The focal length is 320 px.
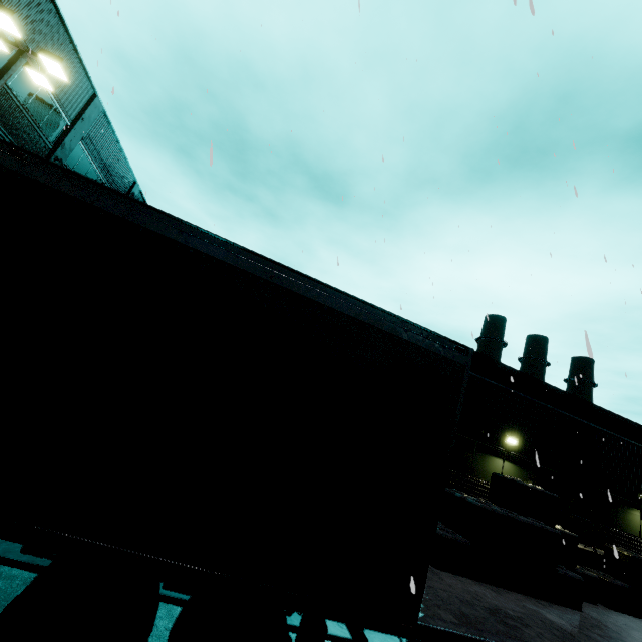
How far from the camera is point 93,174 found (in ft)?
68.5

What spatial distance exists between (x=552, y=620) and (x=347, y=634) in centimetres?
640

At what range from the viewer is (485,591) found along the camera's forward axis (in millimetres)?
7918

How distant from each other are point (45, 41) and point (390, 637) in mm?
23624

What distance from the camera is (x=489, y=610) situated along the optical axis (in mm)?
6832

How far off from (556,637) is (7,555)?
9854 mm

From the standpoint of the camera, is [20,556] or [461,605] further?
[461,605]

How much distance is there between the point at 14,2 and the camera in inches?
489

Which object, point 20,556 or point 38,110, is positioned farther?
point 38,110

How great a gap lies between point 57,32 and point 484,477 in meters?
27.2

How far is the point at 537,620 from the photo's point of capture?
285 inches

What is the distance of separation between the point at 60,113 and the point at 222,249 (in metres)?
20.8

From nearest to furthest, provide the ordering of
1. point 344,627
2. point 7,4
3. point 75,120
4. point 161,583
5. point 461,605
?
point 161,583 < point 344,627 < point 461,605 < point 7,4 < point 75,120

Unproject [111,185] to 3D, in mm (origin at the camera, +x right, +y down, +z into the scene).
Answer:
(-14966, -9726, 22969)

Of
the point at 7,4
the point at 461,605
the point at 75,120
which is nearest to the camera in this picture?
the point at 461,605

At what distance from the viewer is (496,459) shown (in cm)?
1371

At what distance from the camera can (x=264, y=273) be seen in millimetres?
3248

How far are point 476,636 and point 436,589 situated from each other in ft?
5.10

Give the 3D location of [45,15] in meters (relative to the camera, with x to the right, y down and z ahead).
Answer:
(-11.79, -13.08, 13.74)

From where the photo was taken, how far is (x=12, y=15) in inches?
348

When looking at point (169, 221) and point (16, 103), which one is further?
point (16, 103)

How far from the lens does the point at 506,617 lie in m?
6.79

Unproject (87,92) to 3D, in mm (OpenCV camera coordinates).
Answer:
(-12772, -12497, 17578)
